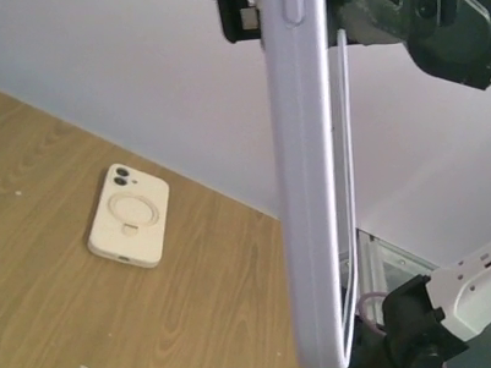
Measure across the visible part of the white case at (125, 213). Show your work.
True size: about 7.4 cm
Endpoints: (98, 206), (164, 224)
Size in pixels = sqrt((164 - 98)^2 + (224 - 206)^2) = 68 px
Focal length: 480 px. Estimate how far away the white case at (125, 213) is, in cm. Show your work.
Distance from the camera = focal length * true size / size in pixels = 480 * 7.4 / 68 = 52.2 cm
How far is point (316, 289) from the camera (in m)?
0.108
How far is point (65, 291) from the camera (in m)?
0.448
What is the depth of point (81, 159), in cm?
58.6
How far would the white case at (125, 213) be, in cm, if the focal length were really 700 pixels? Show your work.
Distance from the camera = focal length * true size / size in pixels = 700 * 7.4 / 68 = 76.2 cm
